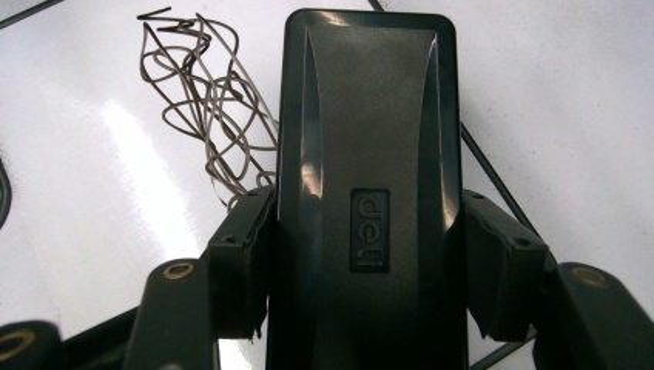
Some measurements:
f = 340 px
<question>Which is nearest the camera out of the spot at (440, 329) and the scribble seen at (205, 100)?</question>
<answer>the spot at (440, 329)</answer>
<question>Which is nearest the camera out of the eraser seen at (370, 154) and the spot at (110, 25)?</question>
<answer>the eraser seen at (370, 154)</answer>
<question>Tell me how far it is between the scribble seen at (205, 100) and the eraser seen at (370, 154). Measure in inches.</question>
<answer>3.3in</answer>
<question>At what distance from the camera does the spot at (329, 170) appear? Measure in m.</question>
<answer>0.076m</answer>
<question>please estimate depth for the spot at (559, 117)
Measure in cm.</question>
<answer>13.4cm</answer>
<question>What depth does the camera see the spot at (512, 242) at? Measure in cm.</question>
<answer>6.0cm</answer>
